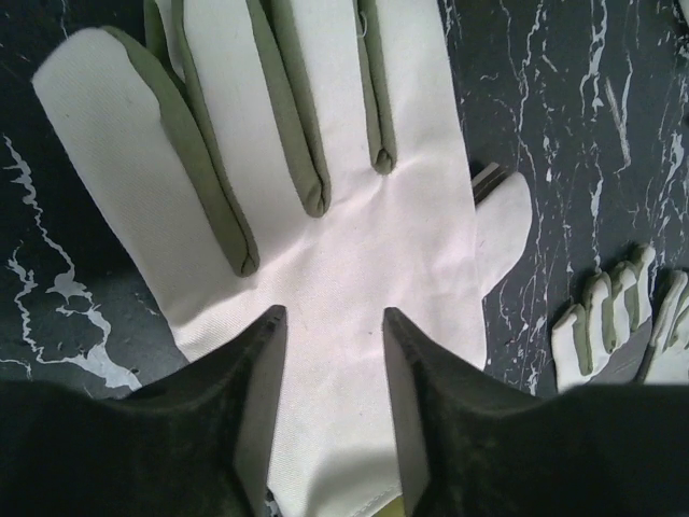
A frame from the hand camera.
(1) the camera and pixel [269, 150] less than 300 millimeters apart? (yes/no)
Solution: Yes
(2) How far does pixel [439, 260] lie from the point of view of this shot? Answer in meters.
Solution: Approximately 0.203 meters.
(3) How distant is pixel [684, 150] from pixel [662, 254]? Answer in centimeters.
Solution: Straight line: 9.8 centimeters.
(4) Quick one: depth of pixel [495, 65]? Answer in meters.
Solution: Close to 0.217 meters.
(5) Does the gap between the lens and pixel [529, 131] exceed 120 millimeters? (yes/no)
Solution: Yes
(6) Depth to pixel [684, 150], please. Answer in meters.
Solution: The depth is 0.368 meters.
